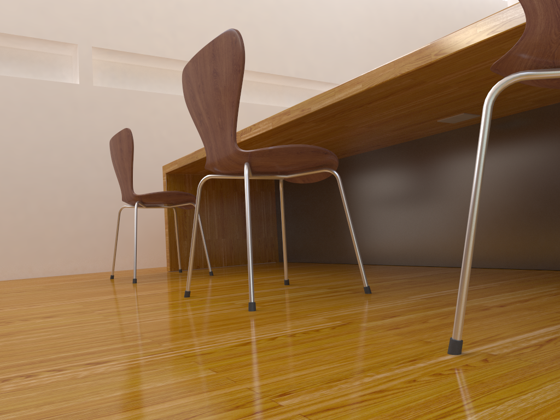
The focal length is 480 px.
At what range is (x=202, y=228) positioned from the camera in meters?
2.31

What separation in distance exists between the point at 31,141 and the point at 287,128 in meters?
1.92

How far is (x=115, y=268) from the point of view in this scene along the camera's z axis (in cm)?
314

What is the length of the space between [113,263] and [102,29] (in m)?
1.69

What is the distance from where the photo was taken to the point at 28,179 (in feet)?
9.54

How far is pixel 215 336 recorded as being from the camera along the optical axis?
85 centimetres

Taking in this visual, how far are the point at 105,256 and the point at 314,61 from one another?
2343mm

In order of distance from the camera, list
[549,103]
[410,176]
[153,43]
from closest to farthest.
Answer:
[549,103]
[410,176]
[153,43]

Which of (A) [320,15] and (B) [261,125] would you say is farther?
(A) [320,15]

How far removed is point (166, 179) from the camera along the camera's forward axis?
276 cm

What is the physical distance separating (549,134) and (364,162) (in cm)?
92

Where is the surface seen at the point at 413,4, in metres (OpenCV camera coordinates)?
(1.34, -2.06, 4.86)

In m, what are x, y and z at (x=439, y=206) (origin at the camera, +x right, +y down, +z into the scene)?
(0.67, -0.01, 2.03)

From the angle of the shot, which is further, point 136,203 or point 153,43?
point 153,43

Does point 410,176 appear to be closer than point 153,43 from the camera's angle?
Yes

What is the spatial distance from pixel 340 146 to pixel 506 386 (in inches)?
69.8

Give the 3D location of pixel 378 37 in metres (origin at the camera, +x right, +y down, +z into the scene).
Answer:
(0.93, -1.62, 4.57)

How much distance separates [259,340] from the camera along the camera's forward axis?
0.80m

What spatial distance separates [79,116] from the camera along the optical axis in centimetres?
309

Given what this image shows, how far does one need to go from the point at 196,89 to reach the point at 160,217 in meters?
2.07

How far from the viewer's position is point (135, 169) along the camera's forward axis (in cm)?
325

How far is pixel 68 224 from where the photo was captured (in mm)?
3005

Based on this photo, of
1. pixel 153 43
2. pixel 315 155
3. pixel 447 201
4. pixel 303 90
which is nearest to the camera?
pixel 315 155
